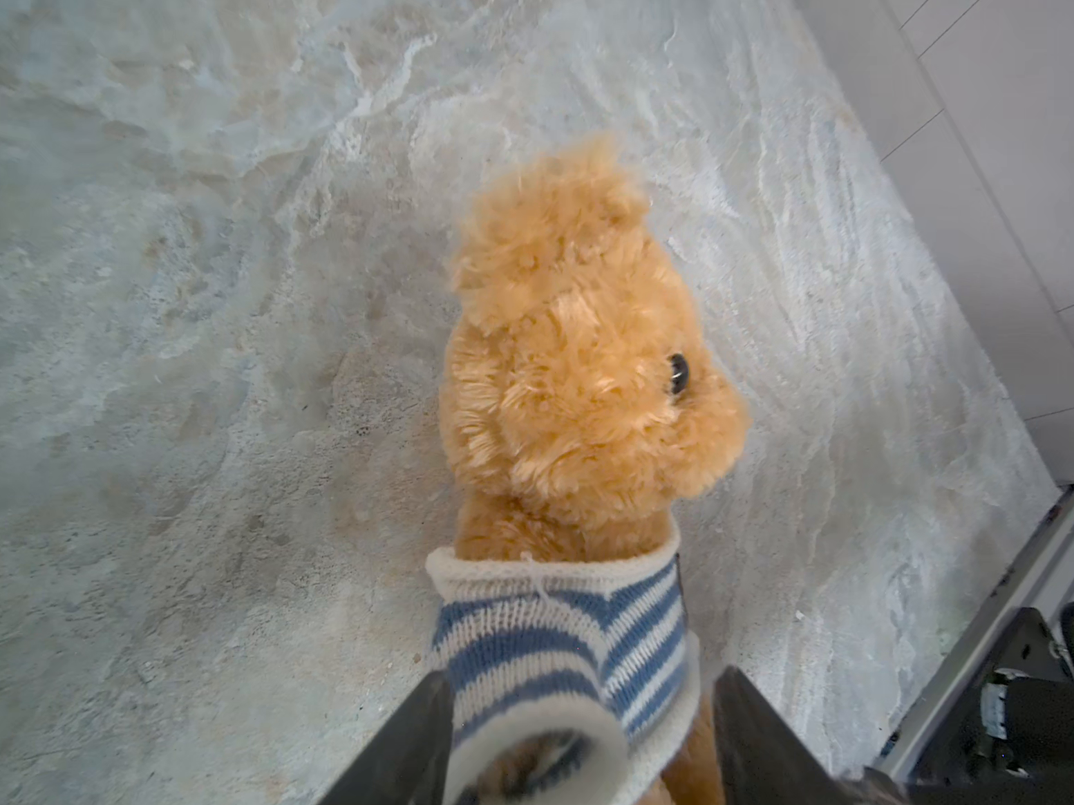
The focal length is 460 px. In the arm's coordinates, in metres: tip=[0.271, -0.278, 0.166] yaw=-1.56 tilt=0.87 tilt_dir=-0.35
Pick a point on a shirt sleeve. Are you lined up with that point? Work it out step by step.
Shirt sleeve: at (515, 669)
Where the gripper would land if it went straight down: (531, 674)
Error right in the image: about -0.003 m
Error up in the image: about 0.001 m
Image right, in the arm's axes = (cos(yaw), sin(yaw)) = (cos(-1.56), sin(-1.56)) = (0.011, -1.000)
Image up, in the arm's axes = (-sin(yaw), cos(yaw)) = (1.000, 0.011)
Move = error right * image right + error up * image up = -0.003 * (0.011, -1.000) + 0.001 * (1.000, 0.011) = (0.001, 0.003) m
Target = tip + move = (0.271, -0.278) + (0.001, 0.003) = (0.272, -0.275) m
Distance to move = sqrt(0.001^2 + 0.003^2) = 0.003 m
Lined up (within 0.02 m)? 0.003 < 0.02, so yes
